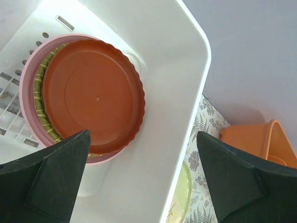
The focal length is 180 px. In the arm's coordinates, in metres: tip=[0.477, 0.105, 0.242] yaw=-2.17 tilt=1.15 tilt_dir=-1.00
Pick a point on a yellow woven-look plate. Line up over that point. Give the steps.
Yellow woven-look plate: at (41, 76)
Spot straight below the gripper: (77, 135)
Error right in the image: about -0.052 m
Error up in the image: about 0.072 m
Image right, in the arm's axes = (cos(yaw), sin(yaw)) = (cos(-2.17), sin(-2.17)) = (-0.564, -0.826)
Image up, in the arm's axes = (-sin(yaw), cos(yaw)) = (0.826, -0.564)
Move = error right * image right + error up * image up = -0.052 * (-0.564, -0.826) + 0.072 * (0.826, -0.564) = (0.089, 0.002) m
Target = tip + move = (0.477, 0.105) + (0.089, 0.002) = (0.566, 0.107) m
Length of the move = sqrt(0.089^2 + 0.002^2) = 0.089 m
Lined up already (within 0.02 m)? 0.089 >= 0.02, so no
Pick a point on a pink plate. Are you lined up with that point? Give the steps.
Pink plate: at (28, 88)
Spot straight below the gripper: (77, 135)
Error right in the image: about -0.065 m
Error up in the image: about 0.055 m
Image right, in the arm's axes = (cos(yaw), sin(yaw)) = (cos(-2.17), sin(-2.17)) = (-0.564, -0.826)
Image up, in the arm's axes = (-sin(yaw), cos(yaw)) = (0.826, -0.564)
Move = error right * image right + error up * image up = -0.065 * (-0.564, -0.826) + 0.055 * (0.826, -0.564) = (0.082, 0.023) m
Target = tip + move = (0.477, 0.105) + (0.082, 0.023) = (0.559, 0.128) m
Length of the move = sqrt(0.082^2 + 0.023^2) = 0.085 m
Lined up (within 0.02 m)? 0.085 >= 0.02, so no
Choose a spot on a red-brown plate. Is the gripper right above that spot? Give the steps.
Red-brown plate: at (92, 95)
Spot straight below the gripper: (77, 135)
Error right in the image: about 0.020 m
Error up in the image: about 0.060 m
Image right, in the arm's axes = (cos(yaw), sin(yaw)) = (cos(-2.17), sin(-2.17)) = (-0.564, -0.826)
Image up, in the arm's axes = (-sin(yaw), cos(yaw)) = (0.826, -0.564)
Move = error right * image right + error up * image up = 0.020 * (-0.564, -0.826) + 0.060 * (0.826, -0.564) = (0.038, -0.050) m
Target = tip + move = (0.477, 0.105) + (0.038, -0.050) = (0.515, 0.055) m
Length of the move = sqrt(0.038^2 + (-0.050)^2) = 0.063 m
Lined up (within 0.02 m)? 0.063 >= 0.02, so no
